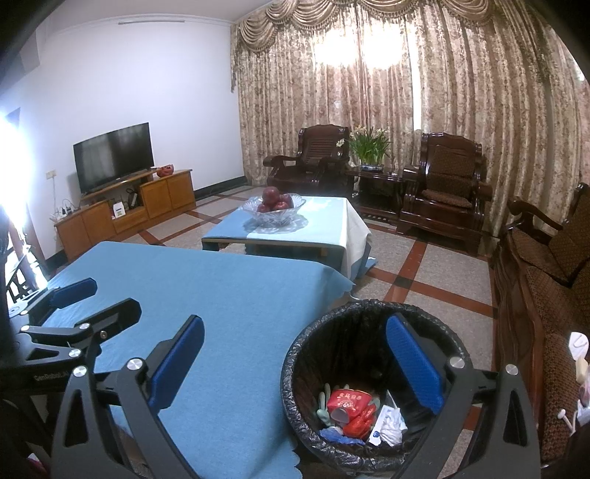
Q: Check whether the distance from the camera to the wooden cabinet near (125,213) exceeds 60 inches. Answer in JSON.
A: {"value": true}
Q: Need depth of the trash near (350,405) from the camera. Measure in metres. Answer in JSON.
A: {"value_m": 0.398}
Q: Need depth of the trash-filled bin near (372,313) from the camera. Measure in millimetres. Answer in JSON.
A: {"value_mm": 443}
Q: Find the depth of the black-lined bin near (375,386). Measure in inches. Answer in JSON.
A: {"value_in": 18.6}
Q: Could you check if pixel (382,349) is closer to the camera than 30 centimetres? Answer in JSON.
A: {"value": false}
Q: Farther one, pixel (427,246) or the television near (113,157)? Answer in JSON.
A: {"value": "television near (113,157)"}
